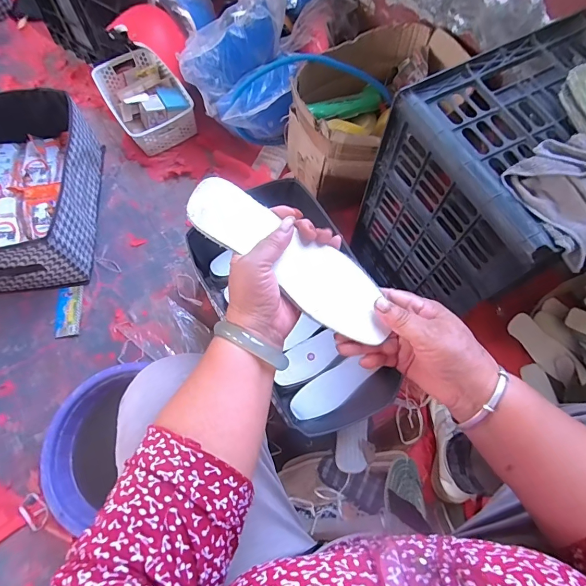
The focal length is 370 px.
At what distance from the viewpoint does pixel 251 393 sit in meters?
0.302

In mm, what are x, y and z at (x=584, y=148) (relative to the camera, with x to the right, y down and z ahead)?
(317, -158, 400)

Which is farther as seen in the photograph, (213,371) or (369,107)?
(369,107)

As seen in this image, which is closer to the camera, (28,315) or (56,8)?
(28,315)

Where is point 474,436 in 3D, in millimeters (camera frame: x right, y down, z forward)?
(158, 125, 319)

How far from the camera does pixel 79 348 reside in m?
0.836

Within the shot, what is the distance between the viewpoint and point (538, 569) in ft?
0.796

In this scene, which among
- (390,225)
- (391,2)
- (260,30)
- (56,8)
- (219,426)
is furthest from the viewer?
(56,8)

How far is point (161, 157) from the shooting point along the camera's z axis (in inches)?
40.87

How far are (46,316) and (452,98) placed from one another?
93.2 cm

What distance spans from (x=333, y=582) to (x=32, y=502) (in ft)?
2.469

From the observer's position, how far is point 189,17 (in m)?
0.992

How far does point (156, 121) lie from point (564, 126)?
931 mm

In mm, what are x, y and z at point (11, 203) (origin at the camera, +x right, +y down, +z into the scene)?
(-677, -215, 881)

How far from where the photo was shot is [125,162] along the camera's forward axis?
1041mm

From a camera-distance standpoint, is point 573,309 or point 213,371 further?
point 573,309

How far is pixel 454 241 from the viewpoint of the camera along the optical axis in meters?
0.531

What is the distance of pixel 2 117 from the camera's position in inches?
36.80

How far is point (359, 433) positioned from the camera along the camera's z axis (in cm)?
74.0

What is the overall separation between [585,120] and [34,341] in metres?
1.077

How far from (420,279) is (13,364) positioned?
89.5cm

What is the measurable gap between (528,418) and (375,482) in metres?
0.511

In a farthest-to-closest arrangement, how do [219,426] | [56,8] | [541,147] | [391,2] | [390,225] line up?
[56,8]
[391,2]
[390,225]
[541,147]
[219,426]
